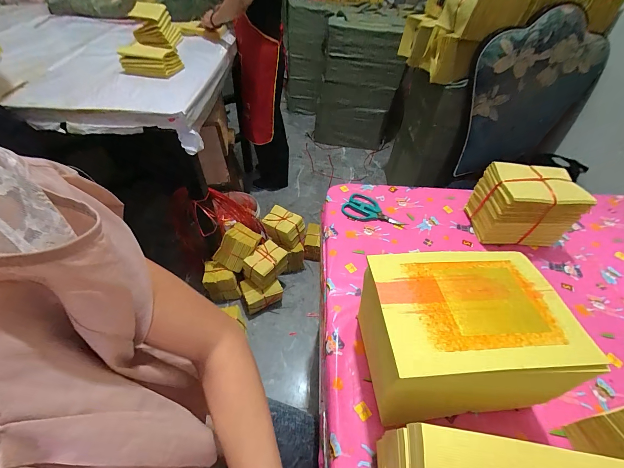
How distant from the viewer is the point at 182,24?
1309mm

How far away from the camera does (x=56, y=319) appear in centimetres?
19.4

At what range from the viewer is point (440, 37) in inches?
40.71

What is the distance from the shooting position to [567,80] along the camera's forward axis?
0.994m

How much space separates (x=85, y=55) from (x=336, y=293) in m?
1.548

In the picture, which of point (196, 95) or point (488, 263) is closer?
point (488, 263)

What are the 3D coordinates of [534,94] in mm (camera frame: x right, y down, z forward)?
(795, -496, 1023)

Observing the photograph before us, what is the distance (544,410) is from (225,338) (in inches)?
18.29

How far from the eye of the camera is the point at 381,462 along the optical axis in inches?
13.20

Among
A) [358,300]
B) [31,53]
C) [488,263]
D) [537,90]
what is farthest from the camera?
[31,53]

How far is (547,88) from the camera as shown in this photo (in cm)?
101.6

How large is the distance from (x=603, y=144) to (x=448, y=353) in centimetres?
125.4

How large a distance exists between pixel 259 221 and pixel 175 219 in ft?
1.185

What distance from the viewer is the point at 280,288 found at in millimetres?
1288

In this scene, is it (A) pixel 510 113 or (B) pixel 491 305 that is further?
(A) pixel 510 113

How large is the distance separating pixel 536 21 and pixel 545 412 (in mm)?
1070

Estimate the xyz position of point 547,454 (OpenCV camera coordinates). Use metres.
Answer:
(0.210, 0.196, 0.254)

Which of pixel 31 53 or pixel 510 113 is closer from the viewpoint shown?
pixel 510 113

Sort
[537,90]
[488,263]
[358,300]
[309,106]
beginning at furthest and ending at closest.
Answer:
[309,106]
[537,90]
[358,300]
[488,263]

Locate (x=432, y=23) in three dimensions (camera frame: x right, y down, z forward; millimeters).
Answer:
(469, -818, 1119)

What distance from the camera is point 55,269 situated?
0.534 feet

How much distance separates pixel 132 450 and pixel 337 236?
48.7 centimetres

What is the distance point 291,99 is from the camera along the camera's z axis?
243.5 centimetres
